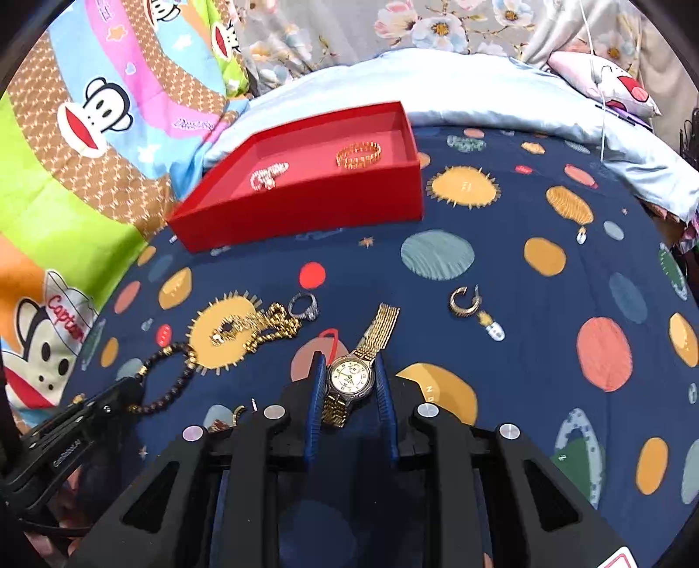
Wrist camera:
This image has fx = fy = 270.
In three-dimensional space, how far apart are the spot at pixel 382,218 and the spot at pixel 553,151? (Unit: m) Answer: 0.29 metres
what is distance between the spot at pixel 506,404 and the spot at pixel 490,247
(Unit: m) Answer: 0.11 metres
Need depth of the spot at pixel 553,151 from the camera. (Unit: m) Answer: 0.25 metres
Estimate how far from the lens the spot at pixel 382,218 is. (Unit: m) Answer: 0.20 metres
